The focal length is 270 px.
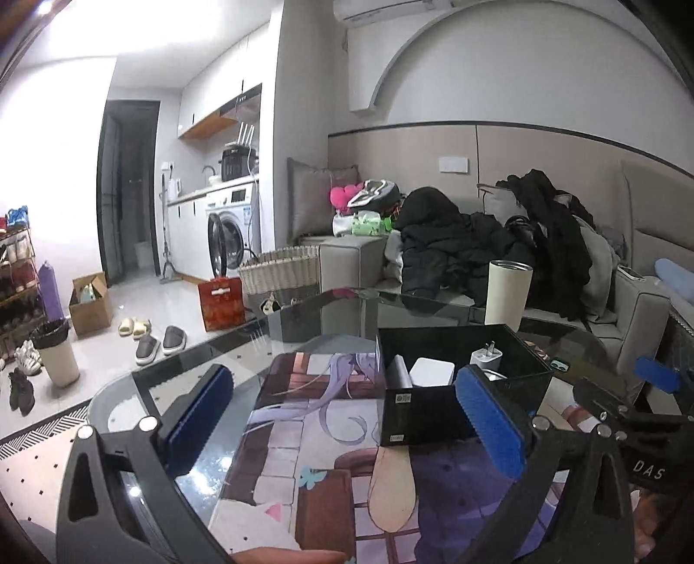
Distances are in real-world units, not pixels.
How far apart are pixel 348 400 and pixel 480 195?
140.6cm

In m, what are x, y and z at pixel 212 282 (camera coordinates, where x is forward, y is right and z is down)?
(1.328, -0.720, -0.036)

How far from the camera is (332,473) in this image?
0.189 m

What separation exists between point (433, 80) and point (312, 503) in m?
1.905

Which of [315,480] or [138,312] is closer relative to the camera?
[315,480]

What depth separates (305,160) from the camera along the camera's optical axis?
1.555 meters

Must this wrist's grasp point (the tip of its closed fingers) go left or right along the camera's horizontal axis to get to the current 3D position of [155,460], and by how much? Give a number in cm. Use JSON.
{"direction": "left", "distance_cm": 4.7}

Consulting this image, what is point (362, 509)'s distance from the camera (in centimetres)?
15.2

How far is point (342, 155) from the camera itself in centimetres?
168.1

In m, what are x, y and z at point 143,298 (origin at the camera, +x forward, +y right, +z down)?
(1.893, -1.804, 0.084)

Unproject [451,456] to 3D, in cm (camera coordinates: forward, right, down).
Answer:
(19.7, 9.8, 15.5)

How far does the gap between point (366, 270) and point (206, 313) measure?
96.1cm

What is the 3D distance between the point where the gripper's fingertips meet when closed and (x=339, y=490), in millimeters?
135

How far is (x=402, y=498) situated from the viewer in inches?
6.28

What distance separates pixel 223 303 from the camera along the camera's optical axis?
1.397 meters

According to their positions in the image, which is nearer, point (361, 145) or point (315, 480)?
point (315, 480)

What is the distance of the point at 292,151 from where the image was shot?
145.3 centimetres

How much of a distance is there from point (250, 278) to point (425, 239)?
0.816m

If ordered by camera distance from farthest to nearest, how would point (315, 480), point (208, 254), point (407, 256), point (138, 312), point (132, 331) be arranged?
point (208, 254)
point (138, 312)
point (132, 331)
point (407, 256)
point (315, 480)

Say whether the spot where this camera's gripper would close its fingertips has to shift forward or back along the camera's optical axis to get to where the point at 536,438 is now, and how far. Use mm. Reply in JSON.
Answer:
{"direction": "back", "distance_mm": 78}

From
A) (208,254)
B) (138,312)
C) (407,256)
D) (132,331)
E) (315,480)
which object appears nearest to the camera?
(315,480)

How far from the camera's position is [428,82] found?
1241 mm

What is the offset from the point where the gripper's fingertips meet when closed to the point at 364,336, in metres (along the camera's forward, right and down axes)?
(0.336, 0.035, 0.049)

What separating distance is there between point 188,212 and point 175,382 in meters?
2.341

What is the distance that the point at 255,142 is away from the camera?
1.690 metres

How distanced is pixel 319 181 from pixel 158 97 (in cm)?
256.2

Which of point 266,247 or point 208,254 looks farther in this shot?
point 208,254
